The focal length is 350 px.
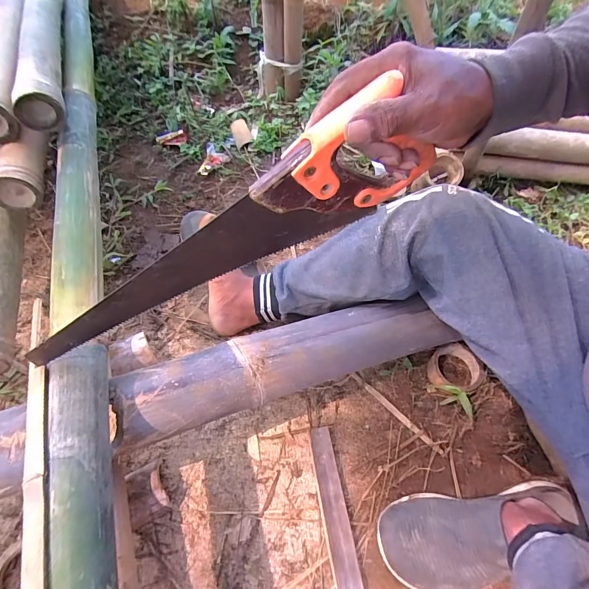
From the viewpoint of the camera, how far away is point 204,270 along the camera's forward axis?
351mm

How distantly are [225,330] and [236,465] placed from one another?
229mm

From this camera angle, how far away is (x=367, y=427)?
57.5 centimetres

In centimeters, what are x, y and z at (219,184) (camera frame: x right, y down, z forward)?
(-19.9, -29.1, 94.0)

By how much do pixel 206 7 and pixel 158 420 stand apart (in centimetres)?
135.4

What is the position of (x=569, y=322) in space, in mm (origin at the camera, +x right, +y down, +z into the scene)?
(306, 31, 393)

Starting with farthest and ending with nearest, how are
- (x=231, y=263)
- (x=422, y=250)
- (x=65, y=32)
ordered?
(x=65, y=32) > (x=422, y=250) > (x=231, y=263)

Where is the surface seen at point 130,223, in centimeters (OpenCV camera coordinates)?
(-40.6, -17.7, 87.8)

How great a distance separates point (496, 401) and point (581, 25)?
20.24 inches

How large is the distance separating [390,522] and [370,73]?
0.504 metres

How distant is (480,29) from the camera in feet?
3.365

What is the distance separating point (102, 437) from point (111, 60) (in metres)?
1.295

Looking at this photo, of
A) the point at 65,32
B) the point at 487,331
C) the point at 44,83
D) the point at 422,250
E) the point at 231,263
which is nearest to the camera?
the point at 231,263

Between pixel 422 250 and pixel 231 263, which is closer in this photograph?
pixel 231 263

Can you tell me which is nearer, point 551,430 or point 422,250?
point 551,430

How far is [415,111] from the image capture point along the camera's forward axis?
0.821 feet

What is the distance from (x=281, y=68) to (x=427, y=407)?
3.359 feet

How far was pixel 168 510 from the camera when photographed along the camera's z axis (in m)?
0.512

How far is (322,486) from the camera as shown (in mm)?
517

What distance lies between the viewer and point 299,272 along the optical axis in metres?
0.592

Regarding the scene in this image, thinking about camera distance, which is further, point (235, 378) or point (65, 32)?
point (65, 32)

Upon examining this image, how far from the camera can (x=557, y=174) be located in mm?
848

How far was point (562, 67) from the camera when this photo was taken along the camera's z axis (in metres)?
0.259
